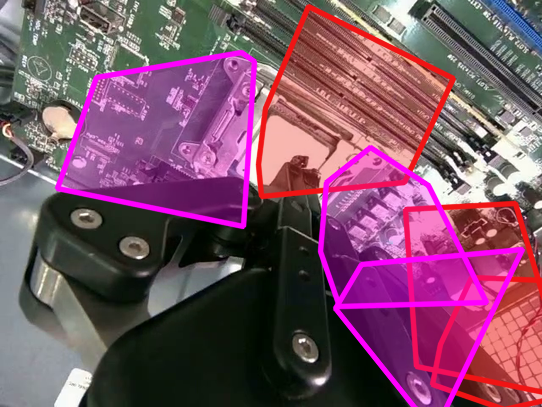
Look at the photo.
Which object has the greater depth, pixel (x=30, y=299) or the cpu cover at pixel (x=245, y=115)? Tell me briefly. The farther one is the cpu cover at pixel (x=245, y=115).
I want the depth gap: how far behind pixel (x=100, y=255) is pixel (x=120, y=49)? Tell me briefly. 9.9 centimetres.
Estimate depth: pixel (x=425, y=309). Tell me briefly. It's roughly 9.8 centimetres from the lens.
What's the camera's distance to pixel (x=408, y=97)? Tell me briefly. Approximately 16.7 centimetres.
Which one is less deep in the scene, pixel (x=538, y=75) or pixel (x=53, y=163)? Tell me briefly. Pixel (x=538, y=75) is closest.
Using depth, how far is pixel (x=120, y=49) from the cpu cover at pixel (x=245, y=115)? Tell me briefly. They're about 7.0 centimetres apart.
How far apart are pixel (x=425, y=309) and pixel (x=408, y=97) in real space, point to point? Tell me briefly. I get 11.1 centimetres.
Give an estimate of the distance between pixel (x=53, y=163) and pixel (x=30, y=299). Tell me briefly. 16.0 centimetres or so.
